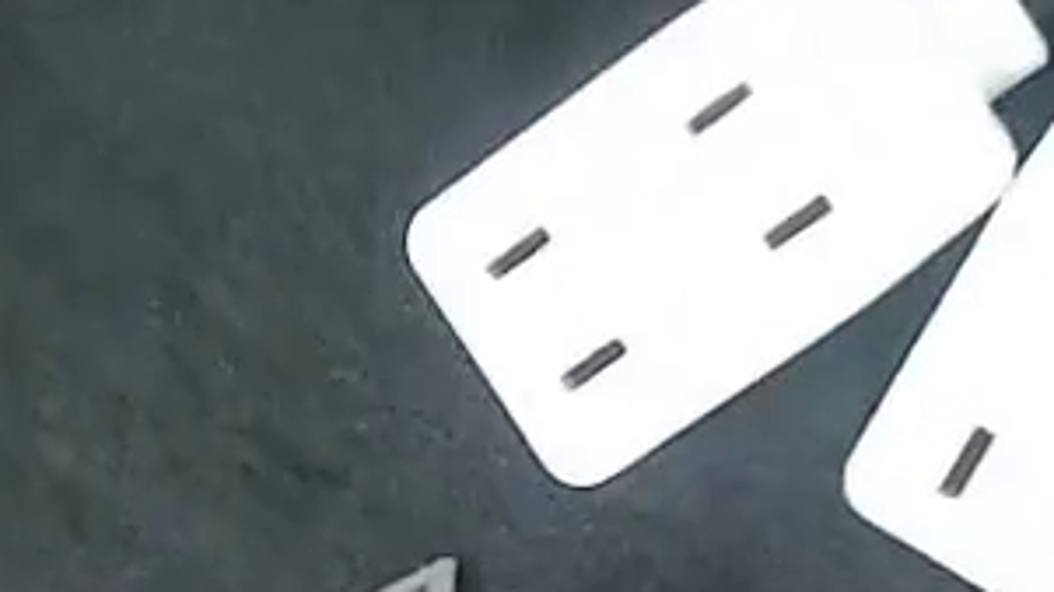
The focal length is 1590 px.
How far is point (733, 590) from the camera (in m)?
0.16
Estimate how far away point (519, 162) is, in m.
0.14
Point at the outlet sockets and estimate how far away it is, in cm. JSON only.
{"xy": [716, 197], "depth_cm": 13.3}
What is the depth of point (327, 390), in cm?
16.6
